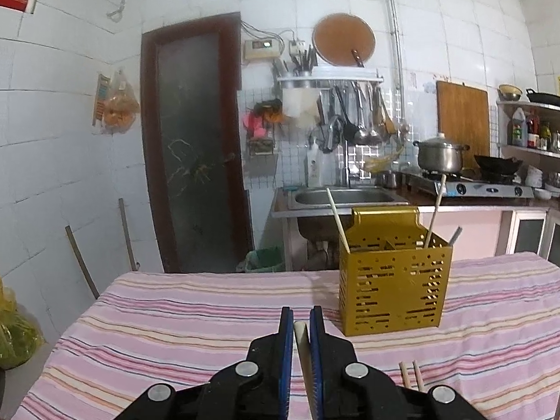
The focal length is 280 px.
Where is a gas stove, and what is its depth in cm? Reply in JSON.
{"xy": [461, 185], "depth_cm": 115.3}
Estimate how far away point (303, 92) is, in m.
1.32
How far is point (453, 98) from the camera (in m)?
1.44
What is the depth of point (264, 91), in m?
1.42
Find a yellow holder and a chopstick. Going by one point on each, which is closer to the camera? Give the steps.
Yellow holder: at (392, 284), depth ≈ 36.0 cm
Chopstick: at (342, 235), depth ≈ 40.2 cm
Comparison: 36.0 < 40.2
Closer: yellow holder
